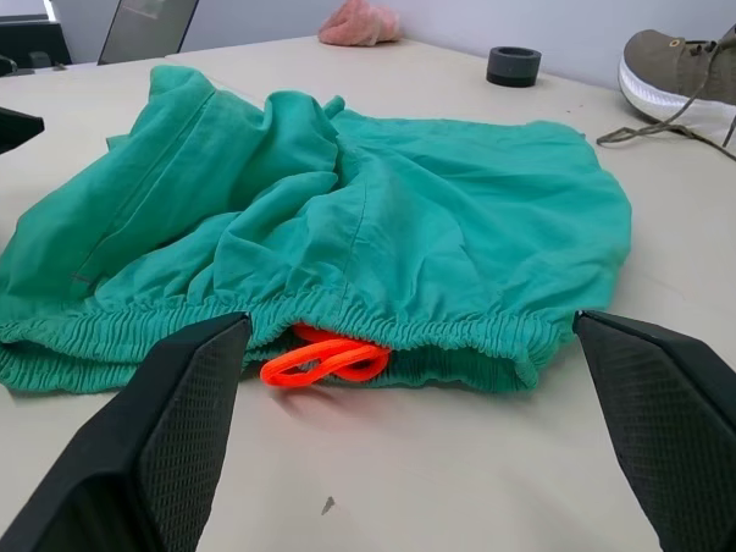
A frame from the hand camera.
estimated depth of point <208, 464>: 3 in
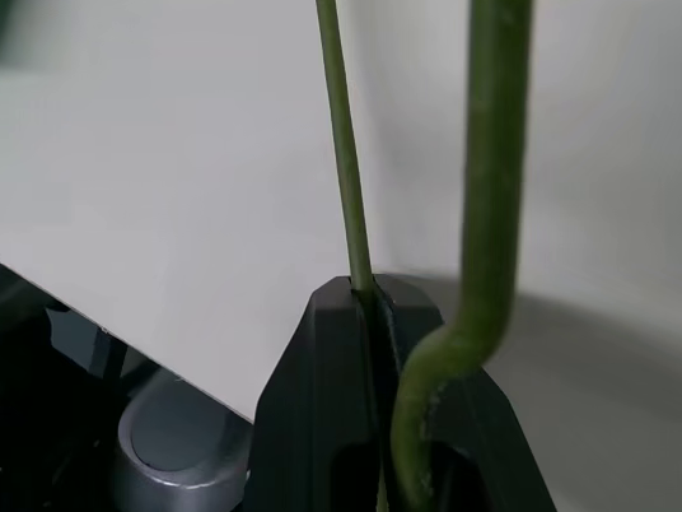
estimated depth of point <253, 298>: 5 in
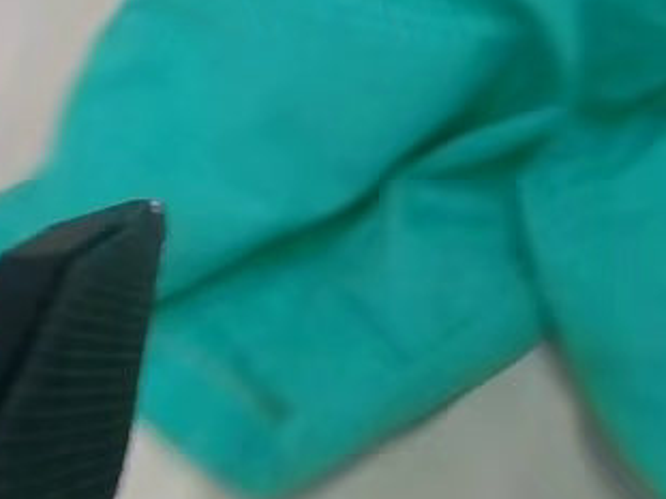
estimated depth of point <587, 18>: 9 in
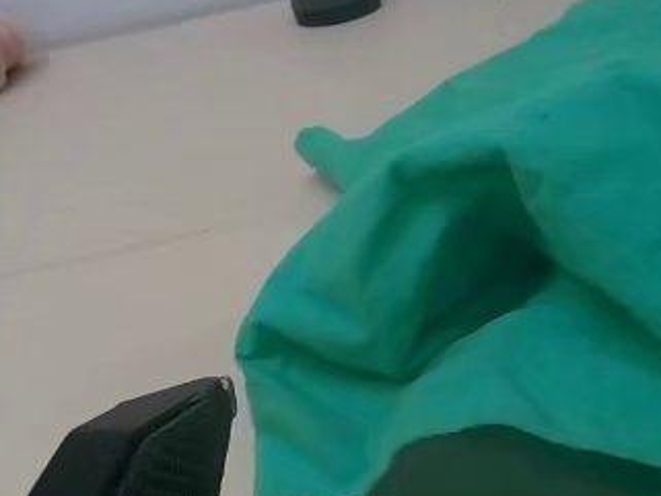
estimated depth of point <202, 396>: 4 in
